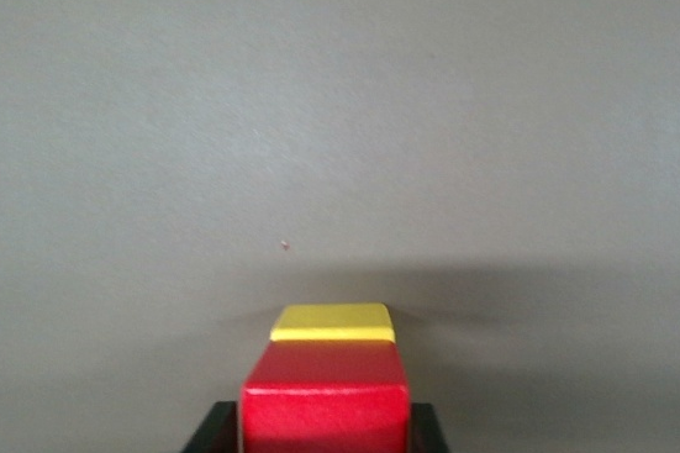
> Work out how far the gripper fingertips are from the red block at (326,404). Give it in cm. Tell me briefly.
Something like 2.9 cm.
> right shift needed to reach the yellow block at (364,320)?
Yes.
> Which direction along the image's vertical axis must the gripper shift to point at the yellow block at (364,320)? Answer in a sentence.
The gripper should go up.
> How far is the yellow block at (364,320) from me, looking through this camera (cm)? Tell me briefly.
About 20.3 cm from the camera.
